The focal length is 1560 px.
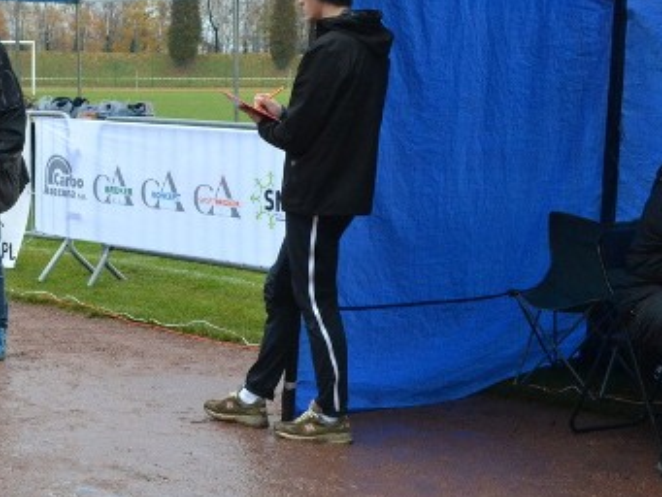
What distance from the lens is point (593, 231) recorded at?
318 inches

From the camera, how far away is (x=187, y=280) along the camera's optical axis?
1158 centimetres

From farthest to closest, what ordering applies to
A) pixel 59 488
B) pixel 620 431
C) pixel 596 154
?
pixel 596 154 > pixel 620 431 > pixel 59 488

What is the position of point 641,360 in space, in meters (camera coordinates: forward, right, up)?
(7.94, 1.53, -0.55)

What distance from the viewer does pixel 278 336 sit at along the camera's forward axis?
7.18 meters

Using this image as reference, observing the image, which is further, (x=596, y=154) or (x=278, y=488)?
(x=596, y=154)

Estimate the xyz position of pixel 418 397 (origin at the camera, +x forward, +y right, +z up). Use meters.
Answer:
(7.91, 0.43, -0.75)

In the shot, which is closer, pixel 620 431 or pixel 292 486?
pixel 292 486

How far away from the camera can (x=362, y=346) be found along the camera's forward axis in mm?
7678

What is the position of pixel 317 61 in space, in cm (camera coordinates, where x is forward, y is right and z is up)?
(666, -6, 79)

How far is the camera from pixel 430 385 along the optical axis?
7987mm

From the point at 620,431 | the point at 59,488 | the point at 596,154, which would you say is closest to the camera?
the point at 59,488

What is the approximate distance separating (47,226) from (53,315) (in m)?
1.68

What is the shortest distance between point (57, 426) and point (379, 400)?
164cm

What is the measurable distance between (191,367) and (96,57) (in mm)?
53662

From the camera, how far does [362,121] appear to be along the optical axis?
6.80m

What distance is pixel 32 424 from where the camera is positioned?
7.10 metres

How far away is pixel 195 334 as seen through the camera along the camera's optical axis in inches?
379

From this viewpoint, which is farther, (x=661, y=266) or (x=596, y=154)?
(x=596, y=154)

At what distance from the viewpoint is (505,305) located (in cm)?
850

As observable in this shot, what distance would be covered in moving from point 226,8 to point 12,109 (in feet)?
187

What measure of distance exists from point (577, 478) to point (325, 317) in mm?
1257

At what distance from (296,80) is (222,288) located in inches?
186
